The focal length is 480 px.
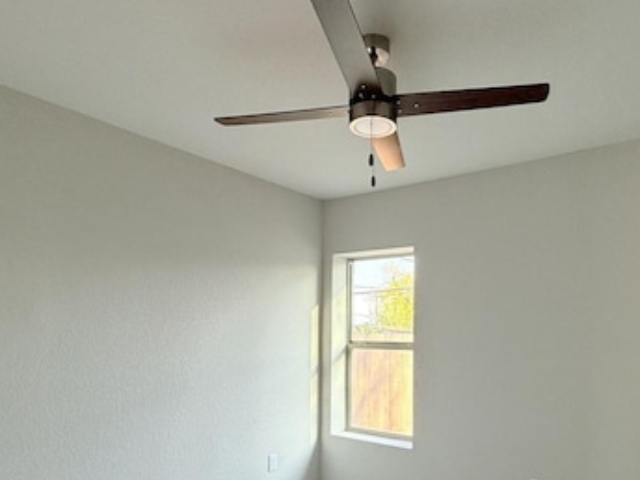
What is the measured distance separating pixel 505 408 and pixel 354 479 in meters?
1.43

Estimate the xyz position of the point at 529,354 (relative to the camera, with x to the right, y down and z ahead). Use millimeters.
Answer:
(1361, 745, 2893)

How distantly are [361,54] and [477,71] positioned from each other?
2.67 feet

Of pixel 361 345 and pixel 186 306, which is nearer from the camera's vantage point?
pixel 186 306

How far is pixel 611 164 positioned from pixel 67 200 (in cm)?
305

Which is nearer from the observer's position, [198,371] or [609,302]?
[609,302]

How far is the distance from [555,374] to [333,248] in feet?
6.77

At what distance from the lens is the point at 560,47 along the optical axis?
1999 mm

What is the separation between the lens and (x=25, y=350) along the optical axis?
2.50 m

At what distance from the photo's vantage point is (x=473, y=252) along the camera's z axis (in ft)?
10.8

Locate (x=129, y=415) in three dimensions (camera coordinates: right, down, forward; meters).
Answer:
(-1.08, 1.04, 2.78)

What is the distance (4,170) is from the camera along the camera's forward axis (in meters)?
2.59

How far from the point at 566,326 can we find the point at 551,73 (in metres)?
1.47

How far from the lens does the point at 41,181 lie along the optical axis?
271 cm

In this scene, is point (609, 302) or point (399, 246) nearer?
point (609, 302)

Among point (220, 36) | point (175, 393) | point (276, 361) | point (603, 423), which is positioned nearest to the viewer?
point (220, 36)

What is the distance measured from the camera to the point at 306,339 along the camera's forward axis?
155 inches

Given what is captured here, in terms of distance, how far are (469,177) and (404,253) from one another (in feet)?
2.60

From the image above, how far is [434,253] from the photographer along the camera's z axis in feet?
11.5

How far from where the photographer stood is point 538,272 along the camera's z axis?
9.69ft

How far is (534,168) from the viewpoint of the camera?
310 cm

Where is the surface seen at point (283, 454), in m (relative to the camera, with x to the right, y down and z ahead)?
(-0.27, 1.69, 3.58)

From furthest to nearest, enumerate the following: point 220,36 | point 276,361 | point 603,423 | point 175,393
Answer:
point 276,361
point 175,393
point 603,423
point 220,36
